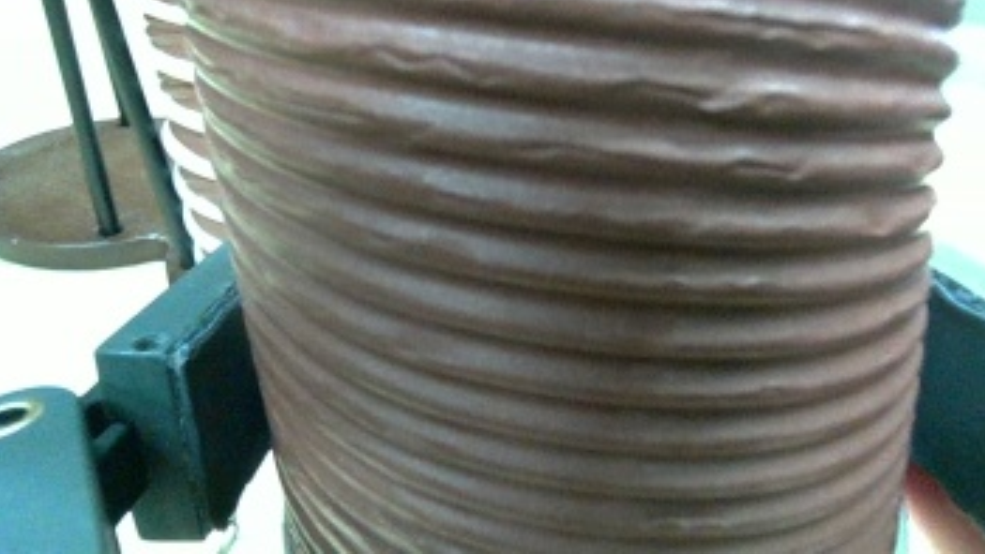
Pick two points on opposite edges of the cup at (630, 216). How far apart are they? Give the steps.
True span ~ 6.2 cm
Endpoints: (226, 216), (924, 216)
Span in pixels = 924 - 226 = 698 px
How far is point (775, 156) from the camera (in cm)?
4.4
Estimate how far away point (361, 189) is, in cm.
4.7
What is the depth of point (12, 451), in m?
0.05
